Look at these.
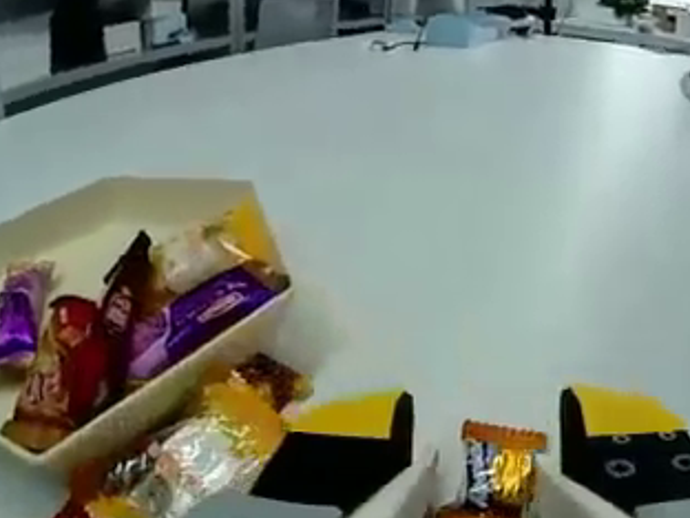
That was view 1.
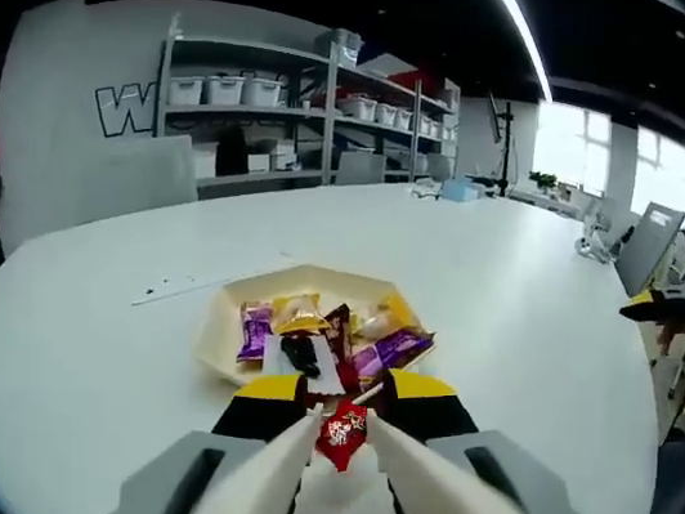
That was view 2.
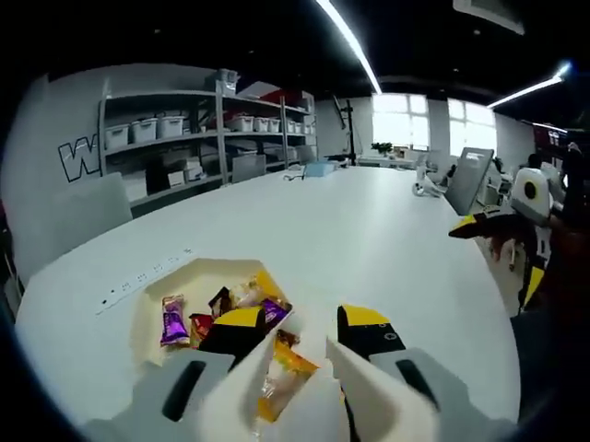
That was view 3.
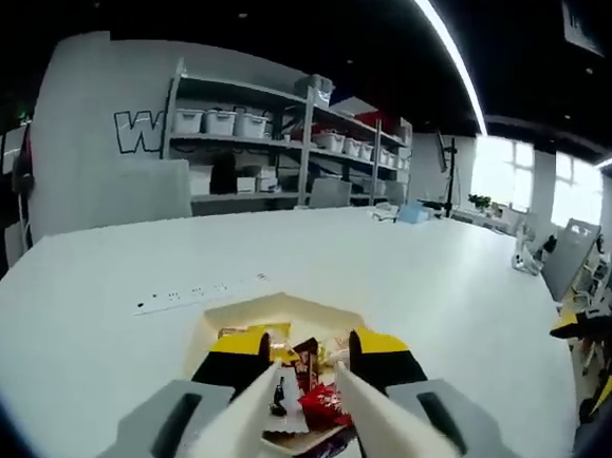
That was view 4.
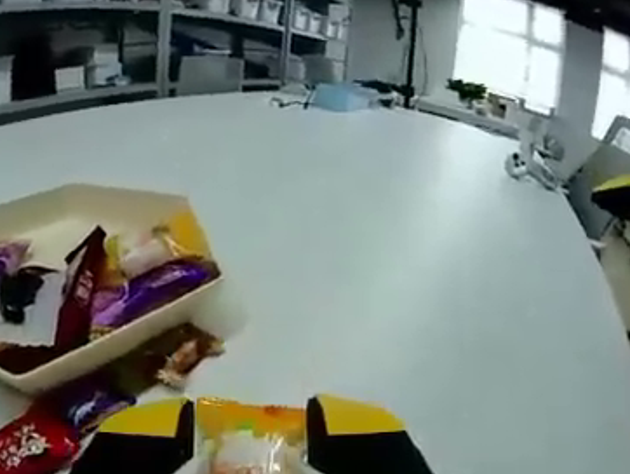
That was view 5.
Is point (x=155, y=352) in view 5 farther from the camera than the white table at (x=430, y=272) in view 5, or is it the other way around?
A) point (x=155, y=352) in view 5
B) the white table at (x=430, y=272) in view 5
B)
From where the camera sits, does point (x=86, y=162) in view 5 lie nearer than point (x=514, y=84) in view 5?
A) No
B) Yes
B)
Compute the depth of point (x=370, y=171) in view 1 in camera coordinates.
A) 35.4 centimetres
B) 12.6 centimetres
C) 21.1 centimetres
A)
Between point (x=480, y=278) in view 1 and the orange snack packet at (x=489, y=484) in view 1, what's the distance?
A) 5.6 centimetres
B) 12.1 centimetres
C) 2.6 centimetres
B)
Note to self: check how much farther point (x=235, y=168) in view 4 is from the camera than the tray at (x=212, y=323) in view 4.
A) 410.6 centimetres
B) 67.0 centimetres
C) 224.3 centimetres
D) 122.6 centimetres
C)
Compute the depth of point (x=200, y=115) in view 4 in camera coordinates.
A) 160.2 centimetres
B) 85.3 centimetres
A)
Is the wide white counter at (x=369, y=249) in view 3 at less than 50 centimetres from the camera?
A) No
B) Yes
B)
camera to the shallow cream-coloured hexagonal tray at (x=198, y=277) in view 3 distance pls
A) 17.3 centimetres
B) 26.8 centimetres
B)
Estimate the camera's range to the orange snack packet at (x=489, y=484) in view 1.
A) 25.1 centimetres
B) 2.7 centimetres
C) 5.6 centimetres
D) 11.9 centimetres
D)
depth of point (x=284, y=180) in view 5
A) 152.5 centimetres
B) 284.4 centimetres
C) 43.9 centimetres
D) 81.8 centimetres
C)
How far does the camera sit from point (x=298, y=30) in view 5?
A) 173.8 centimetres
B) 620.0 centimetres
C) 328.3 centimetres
C)
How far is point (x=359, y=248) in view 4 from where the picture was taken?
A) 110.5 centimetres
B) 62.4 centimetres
B)
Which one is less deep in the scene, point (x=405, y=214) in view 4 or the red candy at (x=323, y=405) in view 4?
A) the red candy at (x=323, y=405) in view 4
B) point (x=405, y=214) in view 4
A)
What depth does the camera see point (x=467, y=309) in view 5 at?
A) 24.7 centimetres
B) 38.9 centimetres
A)
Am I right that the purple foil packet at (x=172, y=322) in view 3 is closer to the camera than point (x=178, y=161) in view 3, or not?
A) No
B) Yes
B)
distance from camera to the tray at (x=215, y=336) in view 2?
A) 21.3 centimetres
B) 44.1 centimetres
A)
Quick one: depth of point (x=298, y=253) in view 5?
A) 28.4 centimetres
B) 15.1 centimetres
A)
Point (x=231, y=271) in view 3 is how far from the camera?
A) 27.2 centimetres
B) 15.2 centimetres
A)
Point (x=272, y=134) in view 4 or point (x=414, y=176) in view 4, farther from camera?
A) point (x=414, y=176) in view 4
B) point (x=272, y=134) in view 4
A)
